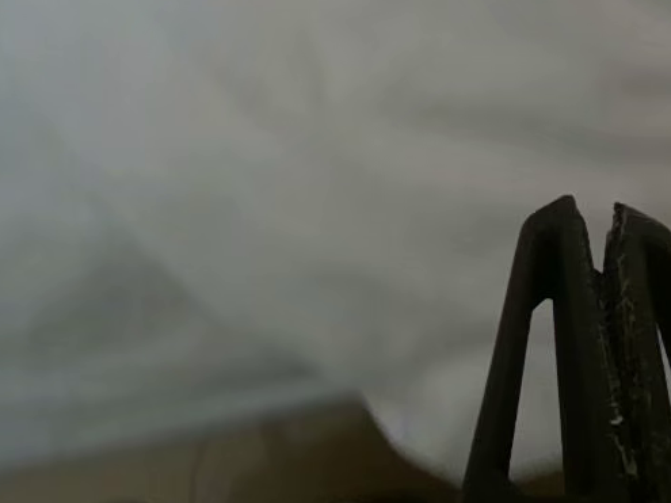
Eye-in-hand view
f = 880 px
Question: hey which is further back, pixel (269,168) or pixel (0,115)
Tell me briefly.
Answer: That's pixel (0,115).

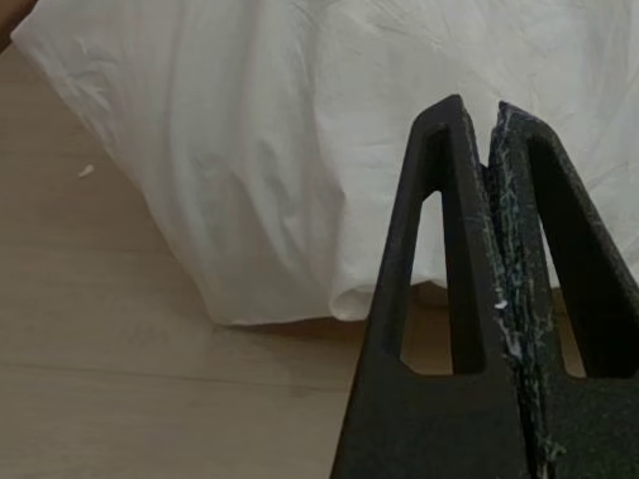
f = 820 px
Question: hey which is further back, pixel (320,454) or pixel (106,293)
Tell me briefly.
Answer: That's pixel (106,293).

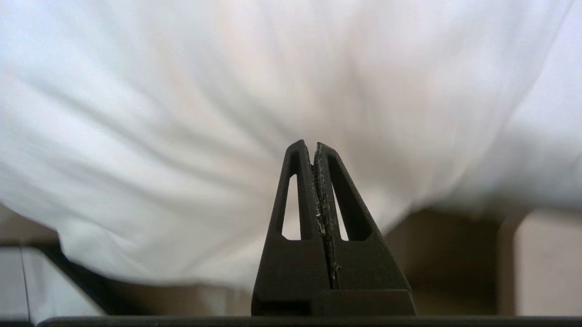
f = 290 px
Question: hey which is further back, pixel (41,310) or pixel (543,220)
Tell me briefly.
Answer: That's pixel (41,310).

